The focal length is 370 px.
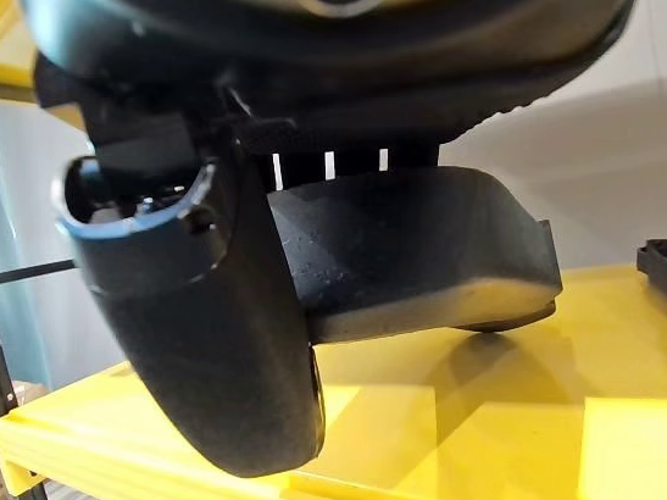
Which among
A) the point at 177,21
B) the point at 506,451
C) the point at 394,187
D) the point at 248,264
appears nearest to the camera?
the point at 177,21

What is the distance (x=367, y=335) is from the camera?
90 millimetres

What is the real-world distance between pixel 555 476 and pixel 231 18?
0.591ft

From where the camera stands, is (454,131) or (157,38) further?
(454,131)

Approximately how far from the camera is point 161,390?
0.07 metres

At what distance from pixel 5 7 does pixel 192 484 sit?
39.9cm

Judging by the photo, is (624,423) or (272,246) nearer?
(272,246)

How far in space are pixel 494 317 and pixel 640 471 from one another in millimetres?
87

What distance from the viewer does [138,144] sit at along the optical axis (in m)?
0.05

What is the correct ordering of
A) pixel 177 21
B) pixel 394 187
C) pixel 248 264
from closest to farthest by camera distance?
1. pixel 177 21
2. pixel 248 264
3. pixel 394 187

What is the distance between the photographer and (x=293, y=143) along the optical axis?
0.07 metres

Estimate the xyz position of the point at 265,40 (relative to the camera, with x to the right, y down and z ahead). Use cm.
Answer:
(-0.9, -2.7, 4.7)

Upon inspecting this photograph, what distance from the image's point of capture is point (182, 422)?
7.2cm

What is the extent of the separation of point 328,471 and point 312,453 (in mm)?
74

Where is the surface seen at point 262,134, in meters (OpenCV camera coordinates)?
(-0.012, -0.020, 0.063)

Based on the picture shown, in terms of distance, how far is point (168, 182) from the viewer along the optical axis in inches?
2.28

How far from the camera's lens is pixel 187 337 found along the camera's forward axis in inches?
2.45

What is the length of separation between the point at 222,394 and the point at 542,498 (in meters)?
0.13

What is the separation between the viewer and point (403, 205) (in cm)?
9.4

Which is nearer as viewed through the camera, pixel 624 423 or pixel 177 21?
pixel 177 21

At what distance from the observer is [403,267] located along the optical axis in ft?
0.28

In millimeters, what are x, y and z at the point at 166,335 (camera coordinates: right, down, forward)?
(-29, 15, 61)

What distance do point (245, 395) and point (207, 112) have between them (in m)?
0.05
